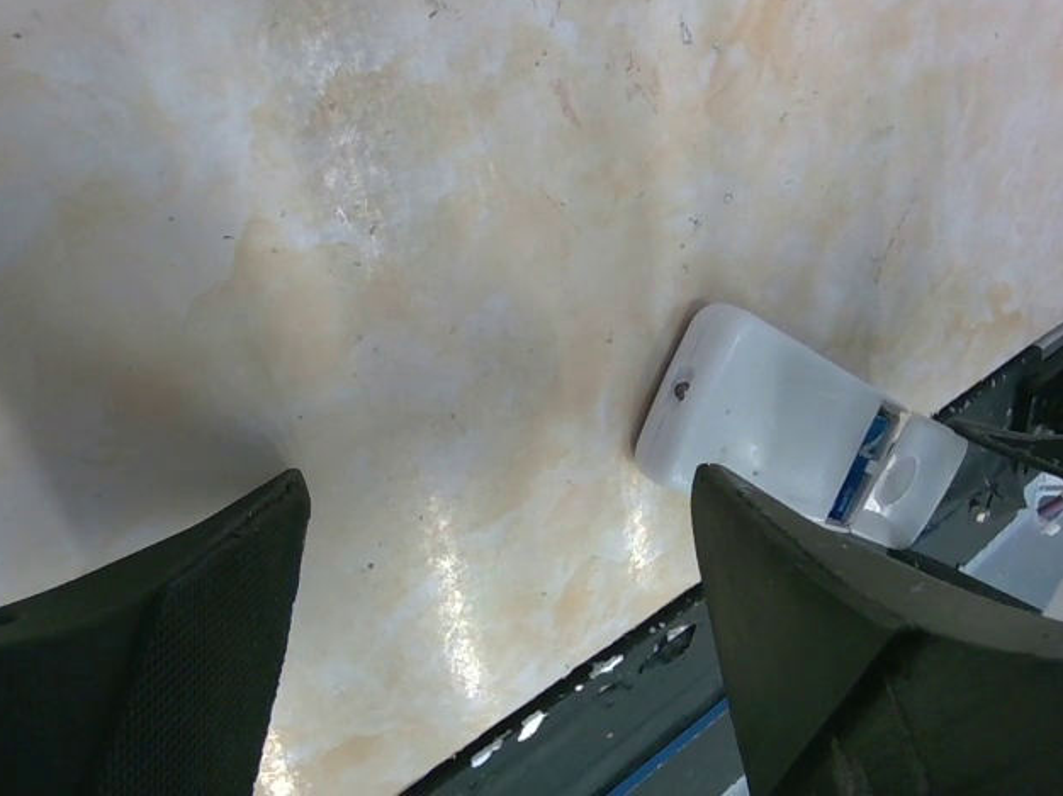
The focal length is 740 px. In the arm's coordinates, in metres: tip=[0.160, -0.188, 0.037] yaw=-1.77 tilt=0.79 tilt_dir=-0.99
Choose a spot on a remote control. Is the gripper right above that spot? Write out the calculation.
Remote control: at (764, 406)
Where the gripper would land: (435, 438)
Gap right in the picture ~ 0.102 m
Gap up in the picture ~ -0.009 m (as if seen from straight overhead; perspective puts the point's pixel above the landing spot)
Picture right, in the arm's axes = (cos(yaw), sin(yaw)) = (cos(-1.77), sin(-1.77)) = (-0.198, -0.980)
Picture up, in the arm's axes = (-sin(yaw), cos(yaw)) = (0.980, -0.198)
Move = gap right * picture right + gap up * picture up = 0.102 * (-0.198, -0.980) + (-0.009) * (0.980, -0.198) = (-0.029, -0.098) m
New position = tip + move = (0.160, -0.188) + (-0.029, -0.098) = (0.131, -0.286) m
Distance to move = sqrt((-0.029)**2 + (-0.098)**2) = 0.102 m
Lined up (within 0.02 m)? 0.102 >= 0.02, so no
